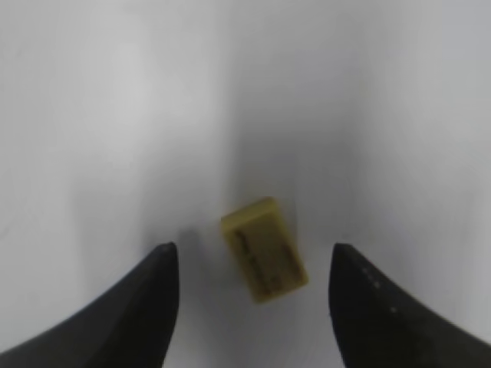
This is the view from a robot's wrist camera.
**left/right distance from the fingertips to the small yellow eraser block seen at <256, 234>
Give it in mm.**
Right by 1 mm

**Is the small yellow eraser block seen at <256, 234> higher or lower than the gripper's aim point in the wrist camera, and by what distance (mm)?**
Up by 10 mm

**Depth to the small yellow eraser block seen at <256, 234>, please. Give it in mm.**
Roughly 128 mm

